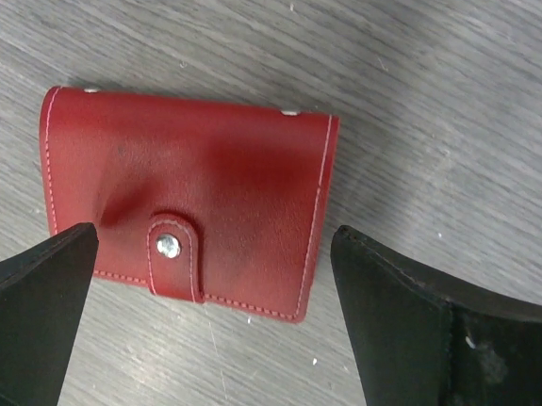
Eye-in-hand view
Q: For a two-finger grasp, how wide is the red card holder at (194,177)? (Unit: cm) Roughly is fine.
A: 10cm
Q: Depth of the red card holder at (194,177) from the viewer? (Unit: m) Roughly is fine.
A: 0.14m
